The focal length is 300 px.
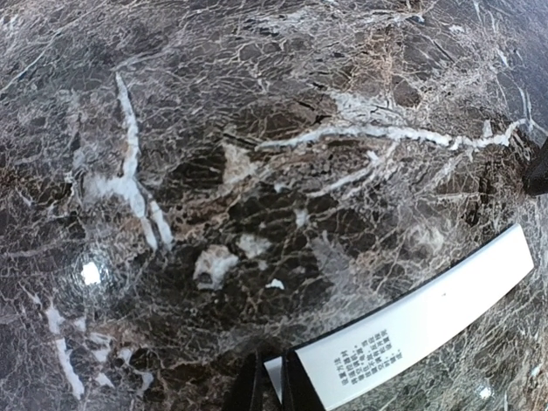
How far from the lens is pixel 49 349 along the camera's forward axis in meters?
0.083

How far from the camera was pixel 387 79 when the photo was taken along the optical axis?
12.3 cm

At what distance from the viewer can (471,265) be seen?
118 mm

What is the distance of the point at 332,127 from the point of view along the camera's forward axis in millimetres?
114

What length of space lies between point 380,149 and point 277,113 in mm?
44

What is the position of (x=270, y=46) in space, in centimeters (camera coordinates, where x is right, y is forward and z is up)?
(-0.1, 11.3, 6.6)

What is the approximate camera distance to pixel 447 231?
120mm

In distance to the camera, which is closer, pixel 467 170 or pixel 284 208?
pixel 284 208

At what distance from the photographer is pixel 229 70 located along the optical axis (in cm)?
10.9

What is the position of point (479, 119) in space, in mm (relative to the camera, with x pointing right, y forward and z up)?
(113, 133, 47)

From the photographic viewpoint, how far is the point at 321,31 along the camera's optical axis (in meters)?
0.119

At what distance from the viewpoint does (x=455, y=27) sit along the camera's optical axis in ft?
0.462

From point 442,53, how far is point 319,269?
0.443 ft

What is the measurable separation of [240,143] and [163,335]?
0.243 feet

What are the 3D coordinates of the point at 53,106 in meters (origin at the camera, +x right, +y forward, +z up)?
(-0.088, 0.093, 0.040)

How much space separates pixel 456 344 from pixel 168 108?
16.5cm

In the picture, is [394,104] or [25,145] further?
[394,104]

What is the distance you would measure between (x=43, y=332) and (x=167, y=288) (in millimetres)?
57

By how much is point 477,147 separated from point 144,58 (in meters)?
0.164

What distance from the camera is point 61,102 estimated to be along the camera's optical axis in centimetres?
9.4

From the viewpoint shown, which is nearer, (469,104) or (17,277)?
(17,277)
